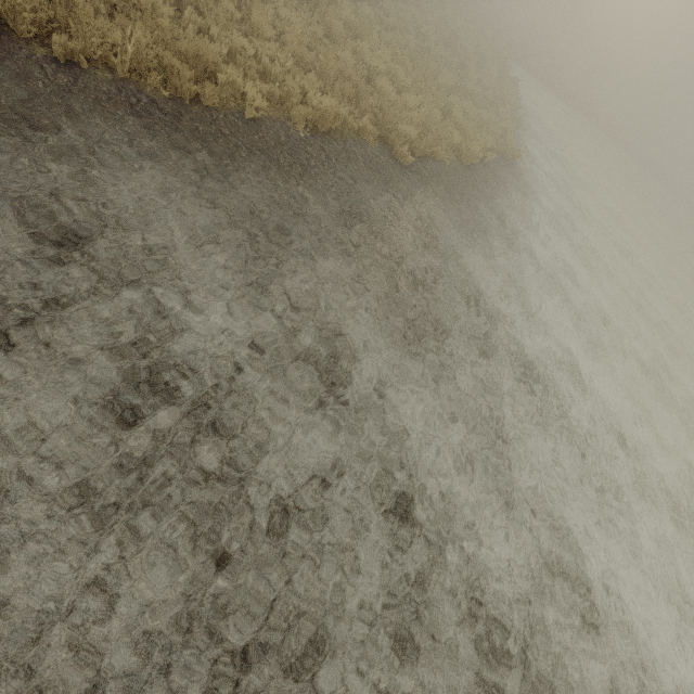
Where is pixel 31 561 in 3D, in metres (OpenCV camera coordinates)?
(-2.42, 1.65, 2.67)

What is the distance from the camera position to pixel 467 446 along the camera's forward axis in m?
5.64

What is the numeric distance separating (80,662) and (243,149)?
6.82 m

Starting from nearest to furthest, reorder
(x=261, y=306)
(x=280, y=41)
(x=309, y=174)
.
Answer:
(x=261, y=306), (x=309, y=174), (x=280, y=41)

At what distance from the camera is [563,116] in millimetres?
33438

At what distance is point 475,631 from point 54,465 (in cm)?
494

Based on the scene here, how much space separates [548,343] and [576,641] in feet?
20.0

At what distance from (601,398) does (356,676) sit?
8.81 meters

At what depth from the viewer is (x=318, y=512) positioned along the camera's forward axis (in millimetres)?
3938

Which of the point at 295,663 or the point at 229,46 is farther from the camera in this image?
the point at 229,46

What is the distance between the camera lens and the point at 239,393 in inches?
161

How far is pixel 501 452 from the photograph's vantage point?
5992mm

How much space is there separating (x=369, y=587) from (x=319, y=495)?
44.0 inches

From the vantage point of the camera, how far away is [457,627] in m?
4.15

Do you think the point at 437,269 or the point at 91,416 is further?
the point at 437,269

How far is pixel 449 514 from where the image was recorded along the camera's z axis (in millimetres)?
4844

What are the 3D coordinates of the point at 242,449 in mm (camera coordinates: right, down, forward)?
(-1154, 1130, 3828)

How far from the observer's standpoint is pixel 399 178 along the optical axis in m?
8.74

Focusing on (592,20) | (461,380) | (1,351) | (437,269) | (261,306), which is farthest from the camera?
(592,20)

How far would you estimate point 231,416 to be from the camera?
12.9ft

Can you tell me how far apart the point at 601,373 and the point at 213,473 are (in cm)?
1054

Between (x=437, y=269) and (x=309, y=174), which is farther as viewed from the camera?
(x=437, y=269)
